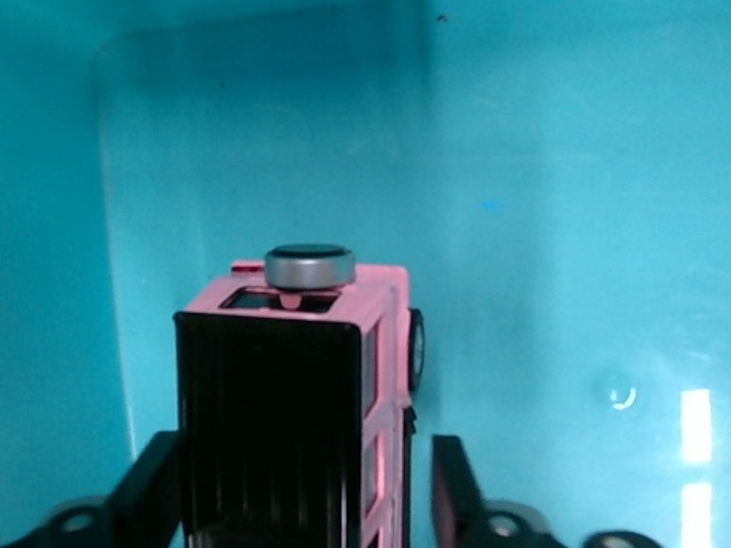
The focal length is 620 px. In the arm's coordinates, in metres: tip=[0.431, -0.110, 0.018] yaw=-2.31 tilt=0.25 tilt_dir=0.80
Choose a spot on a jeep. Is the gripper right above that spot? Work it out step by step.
Jeep: at (302, 459)
Going straight down, the gripper lands at: (311, 462)
Gap right in the image ≈ 0.008 m
Gap up in the image ≈ 0.017 m
Image right, in the arm's axes = (cos(yaw), sin(yaw)) = (cos(-2.31), sin(-2.31)) = (-0.674, -0.739)
Image up, in the arm's axes = (-sin(yaw), cos(yaw)) = (0.739, -0.674)
Move = gap right * image right + gap up * image up = 0.008 * (-0.674, -0.739) + 0.017 * (0.739, -0.674) = (0.007, -0.017) m
Goal = tip + move = (0.431, -0.110) + (0.007, -0.017) = (0.438, -0.127) m
Distance to move = sqrt(0.007^2 + (-0.017)^2) = 0.018 m
Lined up (within 0.02 m)? 0.018 < 0.02, so yes
